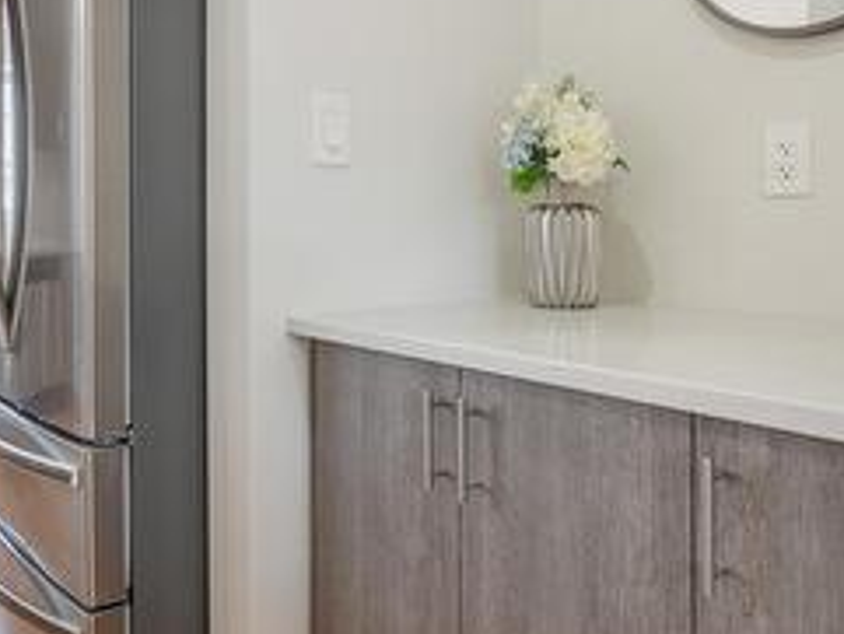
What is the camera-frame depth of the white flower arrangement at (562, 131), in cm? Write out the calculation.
Opposite edges: (500, 159), (625, 159)
Real span across the line of sight ≈ 24.7 cm
Apparent span = 625 − 500 = 125 px
Focal length ≈ 810 px
Distance = focal length × real span / apparent span = 810 × 24.7 / 125 = 160.1 cm
